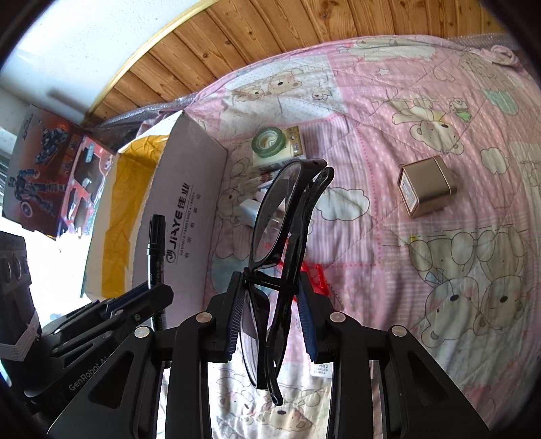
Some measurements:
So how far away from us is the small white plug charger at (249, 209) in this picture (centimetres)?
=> 25.9 cm
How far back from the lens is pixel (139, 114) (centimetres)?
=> 49.4 cm
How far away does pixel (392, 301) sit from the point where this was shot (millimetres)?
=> 180 mm
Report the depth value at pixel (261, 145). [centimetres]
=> 27.9 cm
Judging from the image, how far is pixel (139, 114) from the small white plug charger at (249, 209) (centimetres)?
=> 54.9 cm
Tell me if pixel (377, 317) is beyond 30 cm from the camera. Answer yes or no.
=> No
